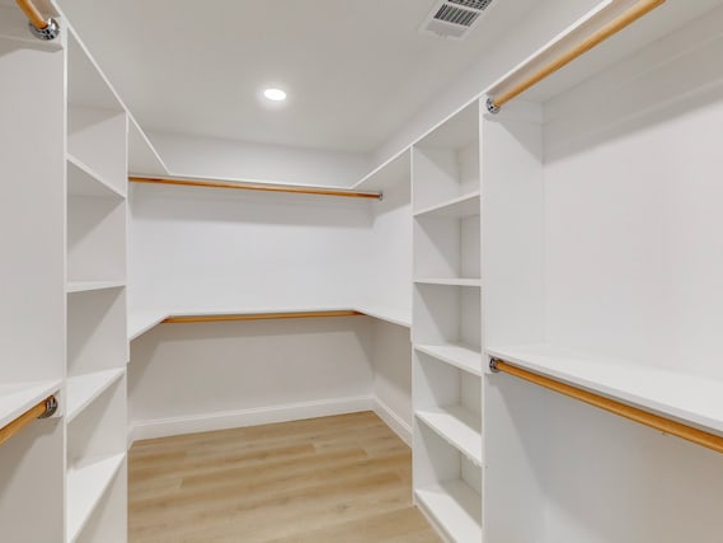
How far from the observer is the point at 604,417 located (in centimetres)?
127

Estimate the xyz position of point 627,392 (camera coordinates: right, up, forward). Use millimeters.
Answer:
(670, -305, 896)

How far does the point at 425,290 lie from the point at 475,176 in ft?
2.21

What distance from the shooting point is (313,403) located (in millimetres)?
3021

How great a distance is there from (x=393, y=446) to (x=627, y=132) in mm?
2316

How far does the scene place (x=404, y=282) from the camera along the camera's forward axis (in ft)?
8.56

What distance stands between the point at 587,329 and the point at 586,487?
597 millimetres

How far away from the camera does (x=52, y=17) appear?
891 millimetres

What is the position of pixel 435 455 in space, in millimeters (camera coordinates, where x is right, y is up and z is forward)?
(415, -1049, 1966)

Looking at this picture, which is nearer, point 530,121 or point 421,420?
point 530,121

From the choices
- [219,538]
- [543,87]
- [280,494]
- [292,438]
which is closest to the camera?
[543,87]

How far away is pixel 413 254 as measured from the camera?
6.34ft

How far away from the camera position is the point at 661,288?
110 cm

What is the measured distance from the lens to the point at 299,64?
185 centimetres

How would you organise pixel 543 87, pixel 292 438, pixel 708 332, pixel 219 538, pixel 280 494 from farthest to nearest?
pixel 292 438 > pixel 280 494 > pixel 219 538 > pixel 543 87 > pixel 708 332

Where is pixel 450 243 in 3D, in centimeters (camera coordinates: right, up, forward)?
(51, 16, 198)

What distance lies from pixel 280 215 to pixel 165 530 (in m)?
2.21

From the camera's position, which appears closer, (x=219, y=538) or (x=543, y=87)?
(x=543, y=87)

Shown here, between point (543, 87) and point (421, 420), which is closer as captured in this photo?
point (543, 87)

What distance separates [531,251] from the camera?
1.47m

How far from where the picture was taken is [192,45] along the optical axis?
5.46 feet

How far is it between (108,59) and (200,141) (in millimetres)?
1048

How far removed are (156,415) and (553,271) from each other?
293 centimetres
